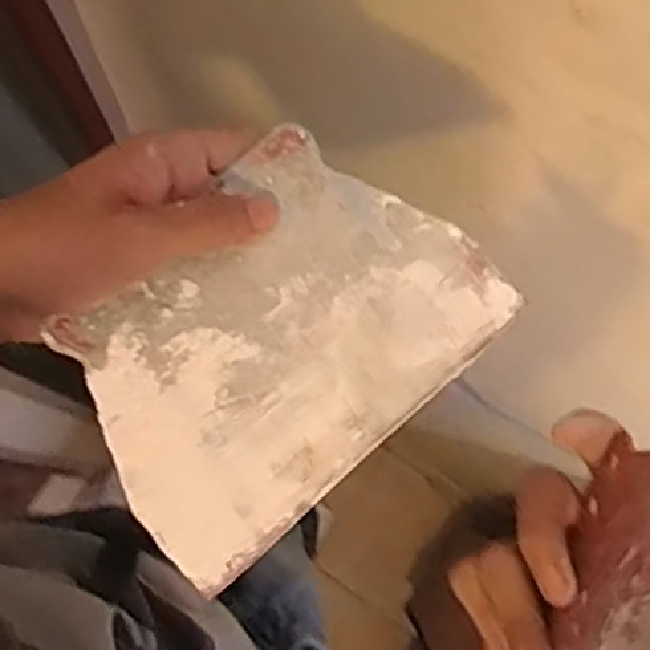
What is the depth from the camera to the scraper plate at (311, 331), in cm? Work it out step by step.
Opposite edges: (130, 511), (458, 227)
Physical size parallel to the image plane ≈ 17.7 cm
Apparent size = √((458 - 130)² + (511 - 227)²) = 434 px
Focal length ≈ 850 px
Depth = focal length × physical size / apparent size = 850 × 17.7 / 434 = 34.7 cm
